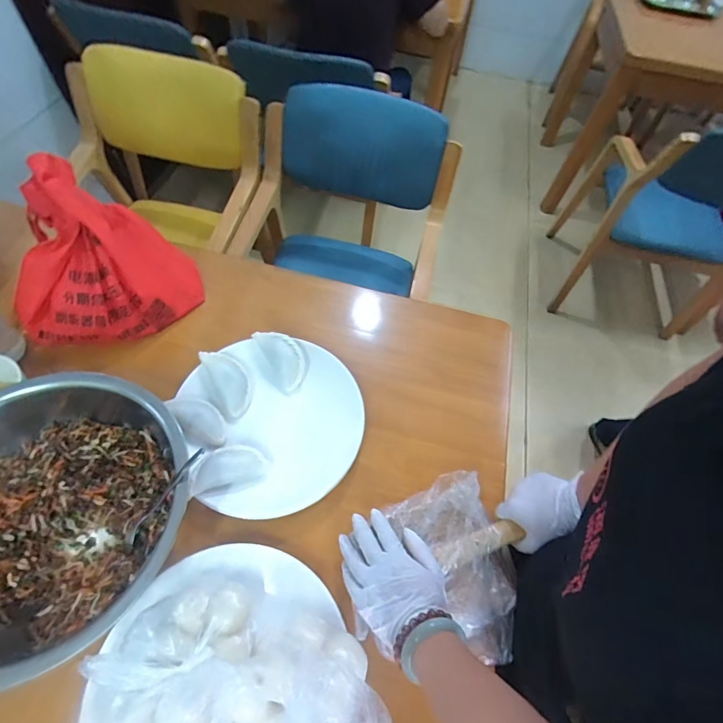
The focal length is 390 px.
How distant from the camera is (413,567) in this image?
465 mm

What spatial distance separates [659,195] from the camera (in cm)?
138.0

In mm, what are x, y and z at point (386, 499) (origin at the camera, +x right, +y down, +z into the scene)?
(38, 210, 595)

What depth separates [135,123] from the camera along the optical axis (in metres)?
1.178

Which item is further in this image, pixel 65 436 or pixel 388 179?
pixel 388 179

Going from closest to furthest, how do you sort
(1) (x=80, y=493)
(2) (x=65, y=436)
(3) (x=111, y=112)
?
(1) (x=80, y=493) → (2) (x=65, y=436) → (3) (x=111, y=112)

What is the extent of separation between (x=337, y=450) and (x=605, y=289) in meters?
1.616

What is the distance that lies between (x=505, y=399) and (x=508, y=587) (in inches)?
11.92

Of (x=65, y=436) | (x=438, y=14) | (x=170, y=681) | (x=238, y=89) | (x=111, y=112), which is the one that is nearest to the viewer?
(x=170, y=681)

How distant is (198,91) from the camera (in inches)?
42.50

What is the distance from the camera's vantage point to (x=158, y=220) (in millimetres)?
1278

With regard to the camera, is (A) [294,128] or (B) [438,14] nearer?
(A) [294,128]

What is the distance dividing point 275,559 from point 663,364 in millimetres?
1970

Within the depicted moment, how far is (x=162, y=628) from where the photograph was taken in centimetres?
44.6

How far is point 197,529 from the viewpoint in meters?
0.546

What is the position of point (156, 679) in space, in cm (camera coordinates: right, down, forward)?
(-21.6, 33.6, 41.4)

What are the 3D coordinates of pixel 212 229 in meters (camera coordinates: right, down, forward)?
(-0.491, -0.436, 1.294)

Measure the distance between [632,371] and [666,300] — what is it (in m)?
0.336

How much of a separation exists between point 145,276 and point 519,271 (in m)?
1.591

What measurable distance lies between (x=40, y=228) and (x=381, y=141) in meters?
0.839

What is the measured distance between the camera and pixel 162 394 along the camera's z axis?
657 millimetres

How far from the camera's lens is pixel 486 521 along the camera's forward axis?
1.720 feet

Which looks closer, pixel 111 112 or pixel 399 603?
pixel 399 603
